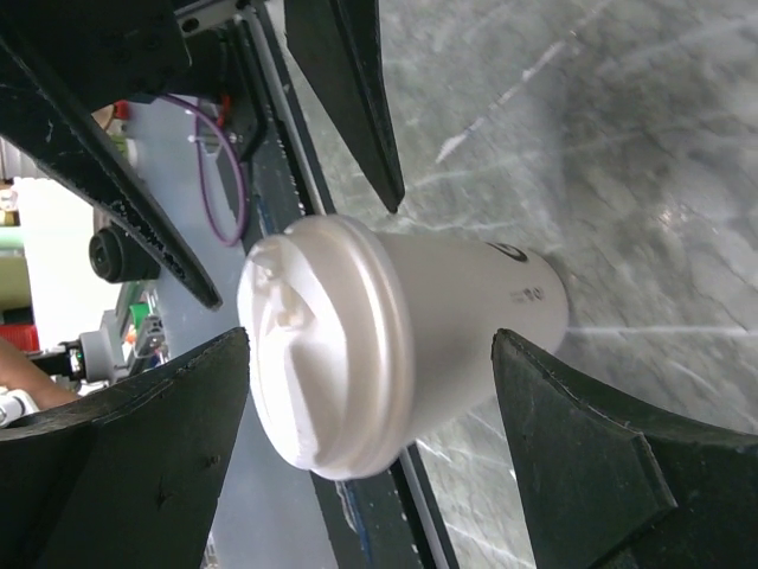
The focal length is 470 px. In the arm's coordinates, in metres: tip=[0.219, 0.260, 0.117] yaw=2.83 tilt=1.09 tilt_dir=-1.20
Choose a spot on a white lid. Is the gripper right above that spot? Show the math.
White lid: at (322, 308)
Where the gripper would land: (371, 339)
Error right in the picture ≈ 0.002 m
Error up in the picture ≈ 0.012 m
Picture right, in the arm's axes = (cos(yaw), sin(yaw)) = (cos(2.83), sin(2.83)) = (-0.952, 0.307)
Picture up, in the arm's axes = (-sin(yaw), cos(yaw)) = (-0.307, -0.952)
Move = error right × picture right + error up × picture up = 0.002 × (-0.952, 0.307) + 0.012 × (-0.307, -0.952) = (-0.006, -0.011) m
New position = tip + move = (0.219, 0.260) + (-0.006, -0.011) = (0.213, 0.249) m
Distance to move = √((-0.006)² + (-0.011)²) = 0.013 m
Lined up (within 0.02 m)? 0.013 < 0.02, so yes
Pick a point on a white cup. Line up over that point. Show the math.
White cup: at (372, 326)
Where the gripper would land: (371, 339)
Error right in the picture ≈ 0.014 m
Error up in the picture ≈ 0.008 m
Picture right, in the arm's axes = (cos(yaw), sin(yaw)) = (cos(2.83), sin(2.83)) = (-0.952, 0.307)
Picture up, in the arm's axes = (-sin(yaw), cos(yaw)) = (-0.307, -0.952)
Move = error right × picture right + error up × picture up = 0.014 × (-0.952, 0.307) + 0.008 × (-0.307, -0.952) = (-0.016, -0.003) m
New position = tip + move = (0.219, 0.260) + (-0.016, -0.003) = (0.203, 0.257) m
Distance to move = √((-0.016)² + (-0.003)²) = 0.016 m
Already lined up (within 0.02 m)? 0.016 < 0.02, so yes
